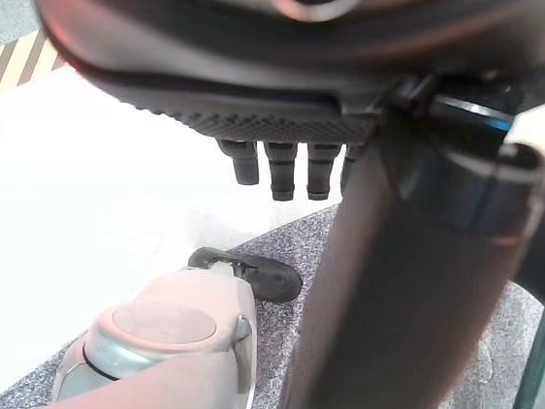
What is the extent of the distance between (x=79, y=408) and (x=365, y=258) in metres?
0.132

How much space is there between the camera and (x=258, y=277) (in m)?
0.513

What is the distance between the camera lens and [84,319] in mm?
533

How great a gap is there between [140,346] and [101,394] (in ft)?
0.165

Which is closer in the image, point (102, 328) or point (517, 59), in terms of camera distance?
point (517, 59)

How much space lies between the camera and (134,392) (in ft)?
0.493

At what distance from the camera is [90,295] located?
53.8 cm

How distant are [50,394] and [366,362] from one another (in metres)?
0.655

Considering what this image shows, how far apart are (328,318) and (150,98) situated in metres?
0.069

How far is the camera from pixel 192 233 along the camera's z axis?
556mm

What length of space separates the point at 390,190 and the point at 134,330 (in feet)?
0.652

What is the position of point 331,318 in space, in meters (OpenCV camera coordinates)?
(0.016, 0.031, 0.077)

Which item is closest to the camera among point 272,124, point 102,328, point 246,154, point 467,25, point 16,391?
point 467,25

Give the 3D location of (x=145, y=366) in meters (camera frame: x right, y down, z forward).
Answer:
(-0.076, 0.099, 0.182)

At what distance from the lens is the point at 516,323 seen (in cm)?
57.7

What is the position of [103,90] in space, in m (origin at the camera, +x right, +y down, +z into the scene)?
(-0.036, -0.024, 0.068)

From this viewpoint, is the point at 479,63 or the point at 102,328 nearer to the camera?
the point at 479,63

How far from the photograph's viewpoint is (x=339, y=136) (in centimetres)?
7.7

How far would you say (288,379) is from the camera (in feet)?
0.351

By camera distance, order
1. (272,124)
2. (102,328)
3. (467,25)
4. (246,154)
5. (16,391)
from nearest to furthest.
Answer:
(467,25), (272,124), (246,154), (102,328), (16,391)

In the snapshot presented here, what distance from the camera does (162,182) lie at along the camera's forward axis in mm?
563

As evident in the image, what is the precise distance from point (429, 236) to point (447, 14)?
38mm
